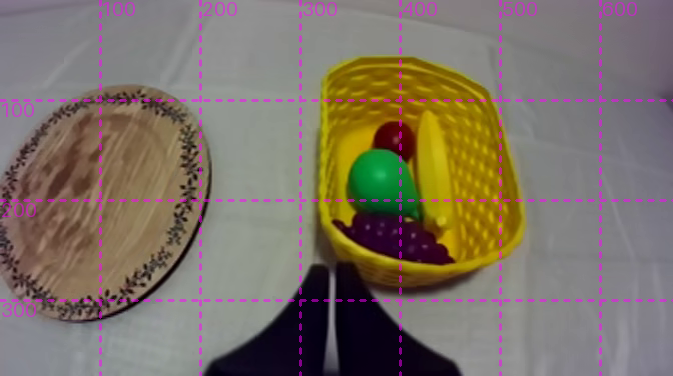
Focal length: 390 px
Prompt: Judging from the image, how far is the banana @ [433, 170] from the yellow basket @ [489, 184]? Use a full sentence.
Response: The direct distance between the banana @ [433, 170] and the yellow basket @ [489, 184] works out to 6.1 cm.

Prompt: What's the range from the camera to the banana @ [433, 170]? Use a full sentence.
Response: Judging by eye, the banana @ [433, 170] is 39.4 cm from the camera.

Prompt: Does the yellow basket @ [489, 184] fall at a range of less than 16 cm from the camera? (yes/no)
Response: no

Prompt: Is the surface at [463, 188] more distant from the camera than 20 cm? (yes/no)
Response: yes

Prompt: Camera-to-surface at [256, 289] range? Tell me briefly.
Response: The surface at [256, 289] sits 35.7 cm from the camera.

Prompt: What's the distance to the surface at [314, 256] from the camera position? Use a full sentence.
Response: The surface at [314, 256] lies at roughly 38.0 cm from the camera.

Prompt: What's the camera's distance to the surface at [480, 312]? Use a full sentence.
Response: Judging by eye, the surface at [480, 312] is 36.9 cm from the camera.

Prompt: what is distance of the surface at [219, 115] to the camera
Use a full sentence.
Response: The surface at [219, 115] has a depth from the camera of 44.8 cm.

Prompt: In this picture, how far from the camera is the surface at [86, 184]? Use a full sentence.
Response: The estimated depth of the surface at [86, 184] from the camera is 38.2 cm.

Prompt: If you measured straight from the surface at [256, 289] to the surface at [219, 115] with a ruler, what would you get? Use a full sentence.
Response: The distance of the surface at [256, 289] from the surface at [219, 115] is about 21.7 cm.

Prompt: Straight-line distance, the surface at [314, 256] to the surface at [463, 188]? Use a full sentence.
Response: Between the surface at [314, 256] and the surface at [463, 188], the distance is 17.6 cm.

